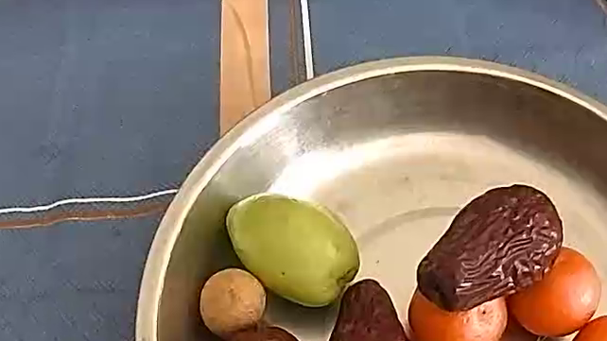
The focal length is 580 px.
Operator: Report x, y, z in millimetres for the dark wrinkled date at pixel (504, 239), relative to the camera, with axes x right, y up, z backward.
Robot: (59, -12, -176)
